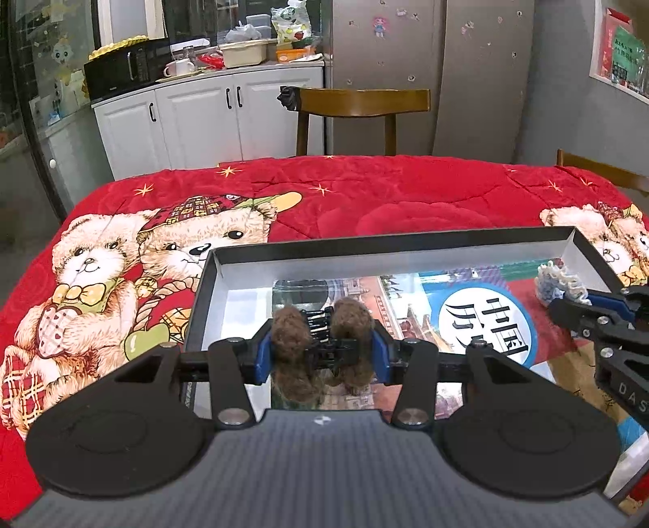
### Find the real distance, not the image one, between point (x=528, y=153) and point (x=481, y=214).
About 51.2 inches

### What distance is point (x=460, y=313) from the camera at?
About 7.5 inches

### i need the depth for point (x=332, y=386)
About 5.7 inches

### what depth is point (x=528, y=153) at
About 46.6 inches

